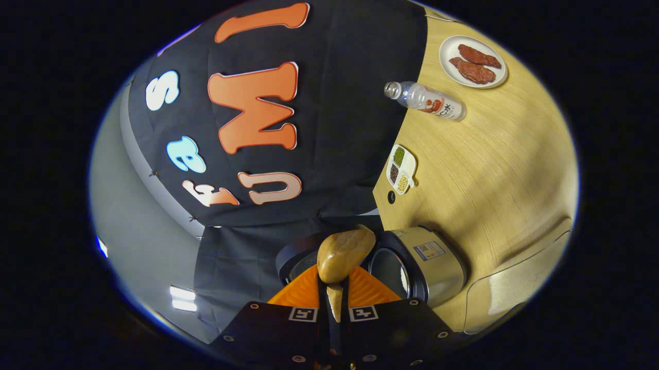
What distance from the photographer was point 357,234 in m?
0.120

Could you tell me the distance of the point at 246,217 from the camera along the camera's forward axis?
110.0cm

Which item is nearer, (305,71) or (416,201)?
(305,71)

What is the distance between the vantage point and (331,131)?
62.2 cm

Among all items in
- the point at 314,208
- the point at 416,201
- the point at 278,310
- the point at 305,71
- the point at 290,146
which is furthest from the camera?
the point at 314,208

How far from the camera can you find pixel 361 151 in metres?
0.737

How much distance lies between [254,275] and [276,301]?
1.071 m

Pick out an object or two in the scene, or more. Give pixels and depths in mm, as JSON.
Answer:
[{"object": "wooden spoon", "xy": [344, 255], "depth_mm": 104}, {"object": "open rice cooker", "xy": [430, 264], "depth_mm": 234}]

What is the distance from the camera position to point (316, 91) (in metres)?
0.464

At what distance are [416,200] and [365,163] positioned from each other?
0.361 meters

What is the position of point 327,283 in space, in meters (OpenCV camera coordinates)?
(-0.003, 0.079, 0.104)

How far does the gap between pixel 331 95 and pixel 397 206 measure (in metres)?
0.572

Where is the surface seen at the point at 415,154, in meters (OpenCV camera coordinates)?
(0.297, -0.140, 0.519)

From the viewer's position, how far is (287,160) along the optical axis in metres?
0.717

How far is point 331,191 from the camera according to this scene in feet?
3.431

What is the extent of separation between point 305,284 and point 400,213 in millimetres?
642

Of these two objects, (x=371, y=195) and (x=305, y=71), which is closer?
(x=305, y=71)

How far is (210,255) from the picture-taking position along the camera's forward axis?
0.961 m
